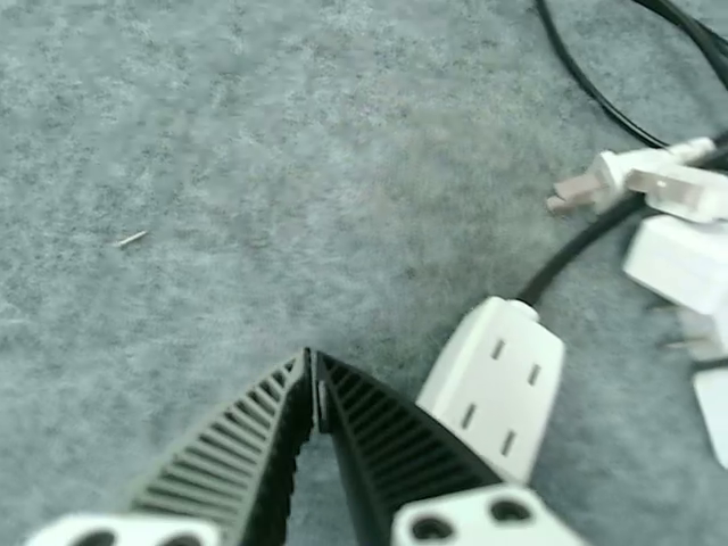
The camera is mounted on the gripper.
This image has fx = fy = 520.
(1) Which one is less deep in the scene, pixel x=141, y=361 or pixel x=496, y=275?
Solution: Pixel x=141, y=361
(2) Measured from the camera, is pixel x=556, y=21 farther than pixel x=278, y=347? Yes or no?
Solution: Yes
(3) How far is pixel x=141, y=361 to pixel x=496, y=275?
Solution: About 0.089 m
(4) If I drew a straight line from pixel x=556, y=21 to pixel x=146, y=156, how long would it be?
Solution: About 0.121 m
(5) What distance is pixel x=22, y=512 from the camera at?
Solution: About 0.107 m
(6) Estimate the distance between the camera and pixel x=146, y=156.
Solution: About 0.123 m
